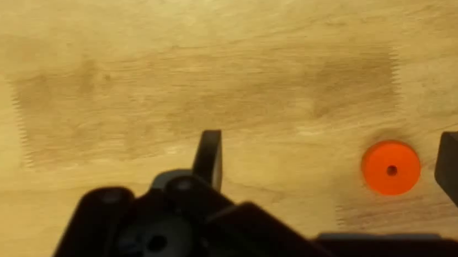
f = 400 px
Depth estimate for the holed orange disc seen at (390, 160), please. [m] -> Its depth is about 0.267 metres.
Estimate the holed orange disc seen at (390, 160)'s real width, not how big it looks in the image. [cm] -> I'd put it at 3.8 centimetres.
